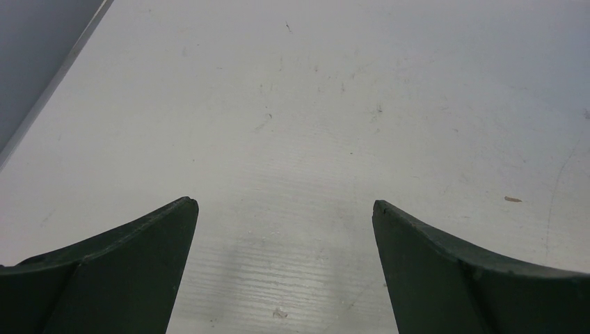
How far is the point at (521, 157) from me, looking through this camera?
24.6cm

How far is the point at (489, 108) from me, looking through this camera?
27.0cm

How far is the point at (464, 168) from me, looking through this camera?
24.0cm

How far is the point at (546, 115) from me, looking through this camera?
26.7cm

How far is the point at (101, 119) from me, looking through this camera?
25.3cm

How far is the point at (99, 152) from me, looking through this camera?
23.8cm

